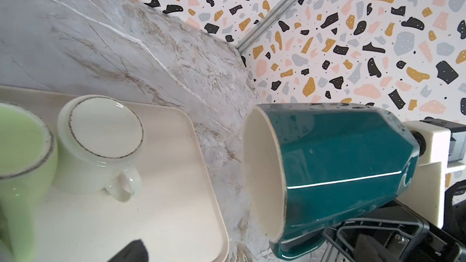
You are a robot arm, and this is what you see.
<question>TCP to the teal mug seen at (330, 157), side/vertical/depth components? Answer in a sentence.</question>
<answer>Go 4.1 centimetres to the right, 2.5 centimetres up and 3.1 centimetres forward.</answer>
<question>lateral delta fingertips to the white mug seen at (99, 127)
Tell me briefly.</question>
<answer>Approximately 15.7 centimetres to the left.</answer>
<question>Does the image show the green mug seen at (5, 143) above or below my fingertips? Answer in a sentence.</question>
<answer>In the image, the green mug seen at (5, 143) is above the fingertips.</answer>
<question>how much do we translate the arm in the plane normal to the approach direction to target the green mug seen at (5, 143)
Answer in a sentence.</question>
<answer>The move is 16.9 centimetres to the left and 1.5 centimetres up.</answer>
